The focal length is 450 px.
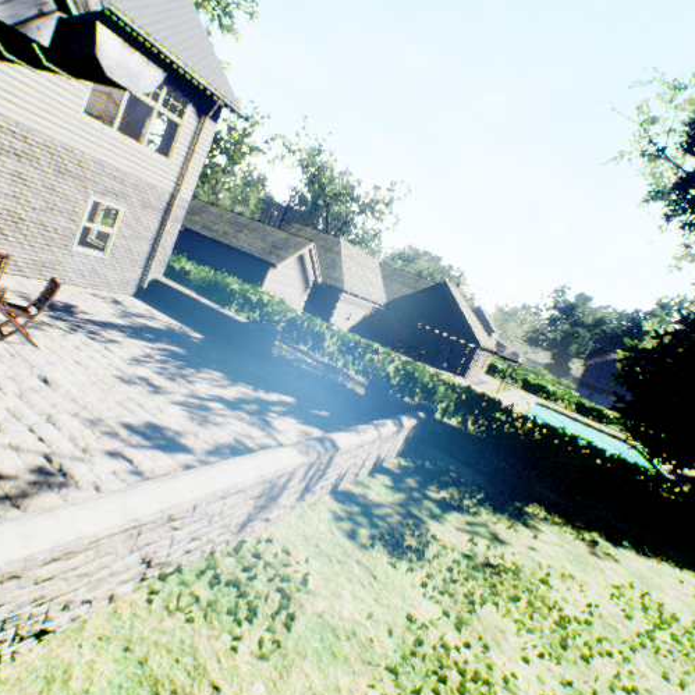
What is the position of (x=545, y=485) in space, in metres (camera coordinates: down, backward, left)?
(4.76, -15.79, -6.90)

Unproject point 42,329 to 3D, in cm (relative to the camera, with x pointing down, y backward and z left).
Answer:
(-36, -837, 571)

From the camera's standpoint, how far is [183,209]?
14479 mm

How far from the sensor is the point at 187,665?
3272 mm

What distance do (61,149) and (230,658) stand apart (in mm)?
12041

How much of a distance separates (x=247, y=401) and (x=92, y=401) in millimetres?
3050

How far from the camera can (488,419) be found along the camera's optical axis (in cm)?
1903

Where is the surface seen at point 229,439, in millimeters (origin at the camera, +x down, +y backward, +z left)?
(1409, -7023, 1836)

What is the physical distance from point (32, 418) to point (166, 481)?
9.40 feet

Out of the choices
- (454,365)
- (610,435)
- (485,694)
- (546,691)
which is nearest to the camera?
(485,694)

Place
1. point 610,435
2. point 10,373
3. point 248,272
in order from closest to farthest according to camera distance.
point 10,373 → point 248,272 → point 610,435

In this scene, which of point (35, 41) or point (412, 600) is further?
point (412, 600)

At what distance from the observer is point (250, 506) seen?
4.78 meters

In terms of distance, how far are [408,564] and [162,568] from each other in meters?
3.07

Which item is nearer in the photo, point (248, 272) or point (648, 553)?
point (648, 553)

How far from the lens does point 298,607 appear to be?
4.25 metres

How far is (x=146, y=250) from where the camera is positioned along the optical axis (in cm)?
1399

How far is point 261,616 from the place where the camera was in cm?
398

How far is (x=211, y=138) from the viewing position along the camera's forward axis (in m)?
14.2

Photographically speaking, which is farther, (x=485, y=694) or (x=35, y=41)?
(x=485, y=694)

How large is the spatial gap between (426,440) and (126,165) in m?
11.2

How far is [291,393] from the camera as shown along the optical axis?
1080 centimetres

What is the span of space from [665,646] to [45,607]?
7.66m
